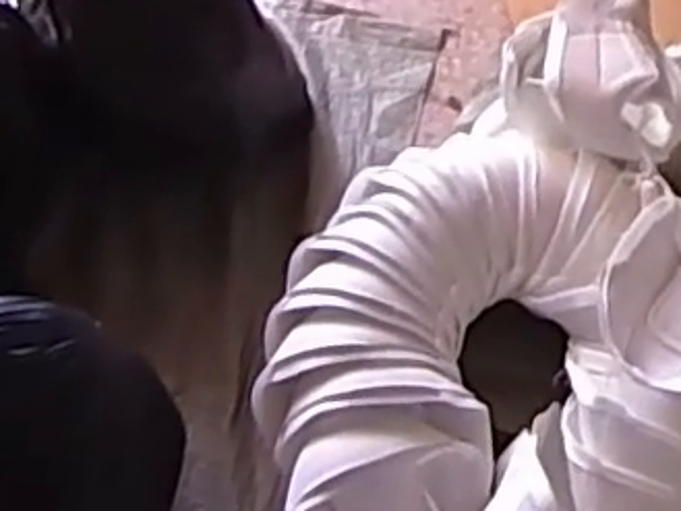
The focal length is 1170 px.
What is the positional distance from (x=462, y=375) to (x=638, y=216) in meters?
0.229

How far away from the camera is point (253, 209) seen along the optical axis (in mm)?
1384

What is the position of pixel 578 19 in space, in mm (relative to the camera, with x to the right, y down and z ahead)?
(243, -241, 1188)

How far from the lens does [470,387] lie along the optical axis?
3.740 feet

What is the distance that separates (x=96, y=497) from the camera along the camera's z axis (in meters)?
1.038

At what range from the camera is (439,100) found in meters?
1.494

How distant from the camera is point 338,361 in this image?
1122 mm

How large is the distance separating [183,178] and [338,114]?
0.227 meters

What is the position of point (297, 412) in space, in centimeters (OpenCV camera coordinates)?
(-4.0, 14.7, 109.1)

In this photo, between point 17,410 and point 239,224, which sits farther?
point 239,224

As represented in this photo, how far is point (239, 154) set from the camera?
1.373 meters

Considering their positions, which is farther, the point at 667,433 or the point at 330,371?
the point at 330,371

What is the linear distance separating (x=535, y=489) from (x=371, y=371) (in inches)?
7.79

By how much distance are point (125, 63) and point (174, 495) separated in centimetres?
49.3

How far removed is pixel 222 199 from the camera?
4.512 feet

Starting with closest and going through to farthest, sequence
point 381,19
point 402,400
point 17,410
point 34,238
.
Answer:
point 17,410 < point 402,400 < point 34,238 < point 381,19

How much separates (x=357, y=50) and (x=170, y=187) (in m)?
0.355

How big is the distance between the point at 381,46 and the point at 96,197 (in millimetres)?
455

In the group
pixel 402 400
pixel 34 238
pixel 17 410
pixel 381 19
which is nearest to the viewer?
pixel 17 410

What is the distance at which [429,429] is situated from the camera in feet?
3.597

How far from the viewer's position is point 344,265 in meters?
1.169

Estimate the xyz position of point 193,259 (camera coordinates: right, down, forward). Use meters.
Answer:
(-0.171, 0.005, 1.371)
